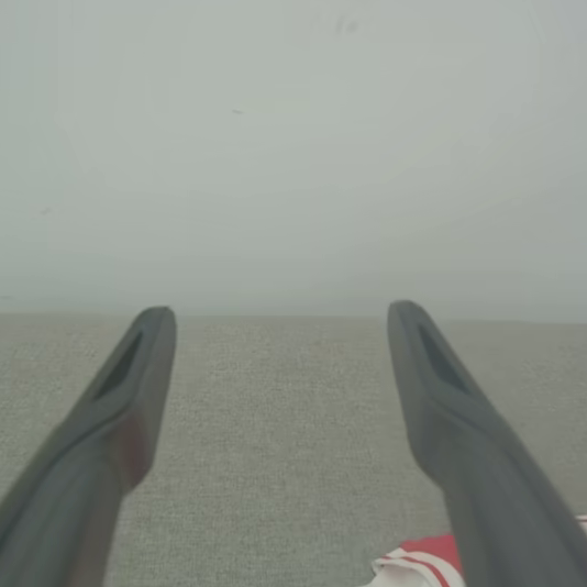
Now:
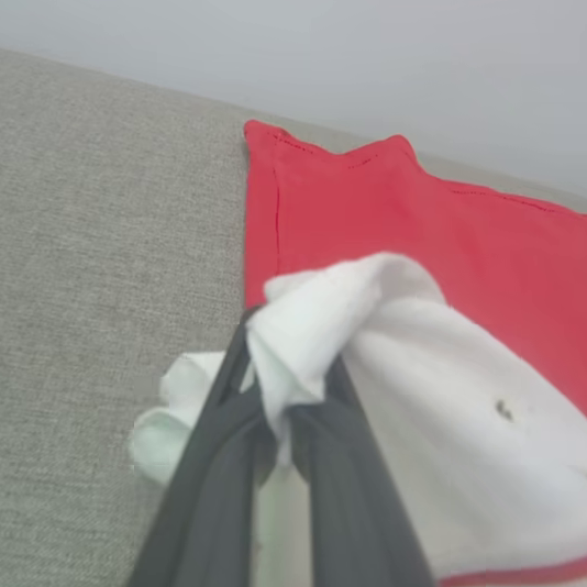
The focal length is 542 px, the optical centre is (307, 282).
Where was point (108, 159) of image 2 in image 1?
hidden
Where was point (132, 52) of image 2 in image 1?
[138, 283]
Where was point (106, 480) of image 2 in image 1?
out of view
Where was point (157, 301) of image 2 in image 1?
[178, 506]
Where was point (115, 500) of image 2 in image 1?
out of view
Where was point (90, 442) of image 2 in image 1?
out of view
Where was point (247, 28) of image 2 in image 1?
[224, 246]
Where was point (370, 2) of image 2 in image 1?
[315, 208]
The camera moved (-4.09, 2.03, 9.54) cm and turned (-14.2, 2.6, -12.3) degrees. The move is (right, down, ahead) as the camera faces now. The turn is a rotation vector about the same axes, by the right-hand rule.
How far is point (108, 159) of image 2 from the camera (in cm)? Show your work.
Same point in image 1: hidden, so can't triangulate
Depth ≈ 27.0 cm
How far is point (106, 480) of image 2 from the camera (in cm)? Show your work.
Same point in image 1: out of view, so can't triangulate
Depth ≈ 15.5 cm
